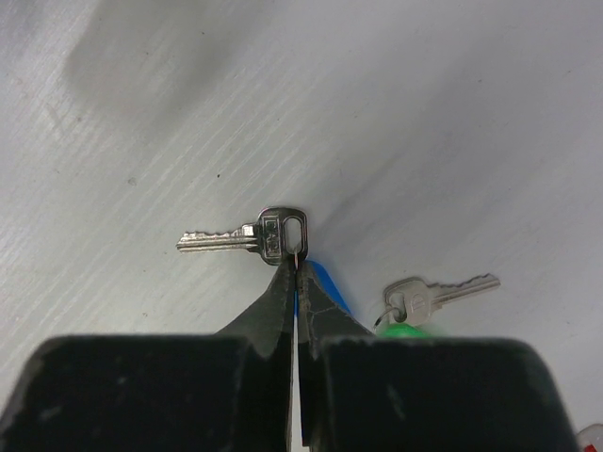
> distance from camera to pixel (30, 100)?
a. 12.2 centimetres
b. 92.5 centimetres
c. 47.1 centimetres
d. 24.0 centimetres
a
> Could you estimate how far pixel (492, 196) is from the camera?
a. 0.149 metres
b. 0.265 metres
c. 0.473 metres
a
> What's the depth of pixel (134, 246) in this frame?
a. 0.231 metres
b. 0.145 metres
b
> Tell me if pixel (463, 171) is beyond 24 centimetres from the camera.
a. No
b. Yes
a
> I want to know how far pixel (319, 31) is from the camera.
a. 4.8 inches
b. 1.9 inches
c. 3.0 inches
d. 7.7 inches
a
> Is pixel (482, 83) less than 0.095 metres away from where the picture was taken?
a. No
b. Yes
a
